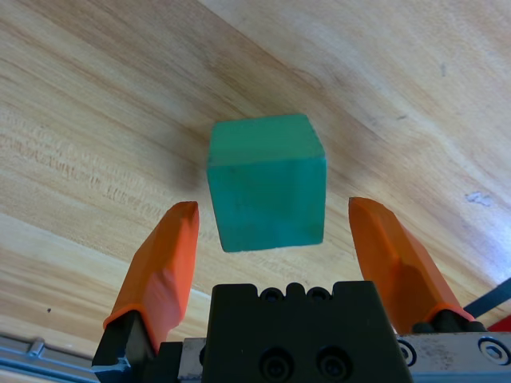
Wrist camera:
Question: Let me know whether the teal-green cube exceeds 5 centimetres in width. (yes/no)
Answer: no

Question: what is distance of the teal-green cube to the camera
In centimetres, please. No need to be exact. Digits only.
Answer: 10

